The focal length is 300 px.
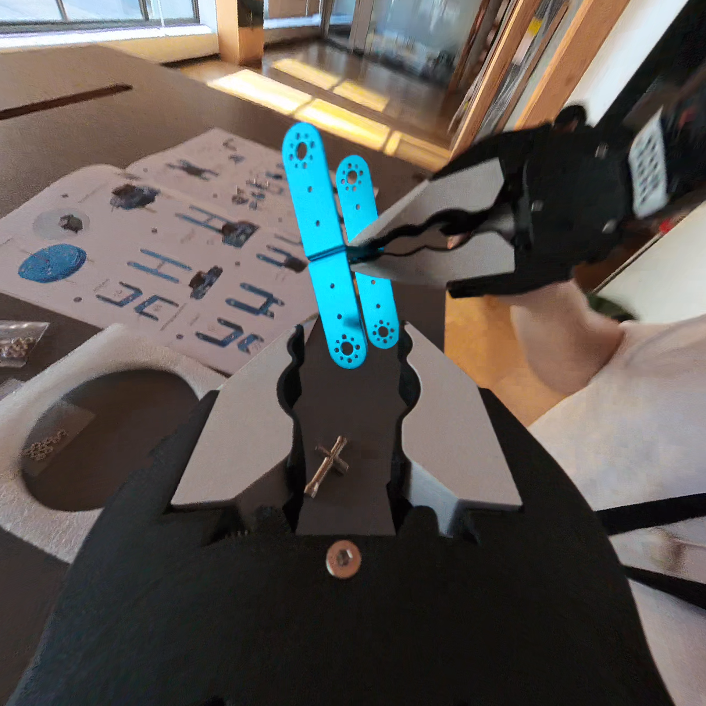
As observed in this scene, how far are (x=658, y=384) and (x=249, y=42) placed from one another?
7.22m

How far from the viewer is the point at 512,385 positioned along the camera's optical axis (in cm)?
199.4

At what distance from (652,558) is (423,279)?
8.28 inches

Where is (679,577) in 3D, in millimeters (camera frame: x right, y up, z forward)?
(177, -122, 161)

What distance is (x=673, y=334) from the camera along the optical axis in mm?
222

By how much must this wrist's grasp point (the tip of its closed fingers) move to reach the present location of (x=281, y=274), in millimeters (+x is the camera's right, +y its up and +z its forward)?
(-73, 67, 153)

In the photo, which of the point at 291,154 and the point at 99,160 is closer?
the point at 291,154

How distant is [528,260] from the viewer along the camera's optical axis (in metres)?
0.17

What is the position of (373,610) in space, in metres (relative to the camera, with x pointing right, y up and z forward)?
(0.003, -0.039, 0.044)

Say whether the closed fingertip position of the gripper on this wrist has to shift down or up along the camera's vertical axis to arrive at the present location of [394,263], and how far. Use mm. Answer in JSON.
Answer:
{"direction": "up", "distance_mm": 40}

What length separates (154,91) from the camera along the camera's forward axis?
516mm

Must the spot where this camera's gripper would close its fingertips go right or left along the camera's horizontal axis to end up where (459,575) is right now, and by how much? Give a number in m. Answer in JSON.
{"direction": "right", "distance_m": 0.018}

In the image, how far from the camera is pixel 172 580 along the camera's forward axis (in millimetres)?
48

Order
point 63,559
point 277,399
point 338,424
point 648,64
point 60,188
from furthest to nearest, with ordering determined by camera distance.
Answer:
point 648,64
point 60,188
point 338,424
point 63,559
point 277,399

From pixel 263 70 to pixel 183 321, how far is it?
6817 millimetres

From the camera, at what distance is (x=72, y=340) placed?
0.21 m

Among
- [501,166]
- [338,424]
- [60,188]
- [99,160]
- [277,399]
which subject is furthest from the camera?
[99,160]

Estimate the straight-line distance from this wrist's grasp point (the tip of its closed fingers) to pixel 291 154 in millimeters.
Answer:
93

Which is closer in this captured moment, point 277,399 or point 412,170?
point 277,399

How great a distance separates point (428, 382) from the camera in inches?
3.75

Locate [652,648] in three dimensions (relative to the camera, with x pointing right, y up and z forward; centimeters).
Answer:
(16.7, -16.5, 16.5)

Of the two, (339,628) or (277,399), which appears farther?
(277,399)

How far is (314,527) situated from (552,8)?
650.6 centimetres

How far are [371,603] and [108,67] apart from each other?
854 mm

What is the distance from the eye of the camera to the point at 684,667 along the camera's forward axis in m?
0.15

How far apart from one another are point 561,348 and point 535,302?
0.06 meters

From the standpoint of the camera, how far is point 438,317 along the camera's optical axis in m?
0.34
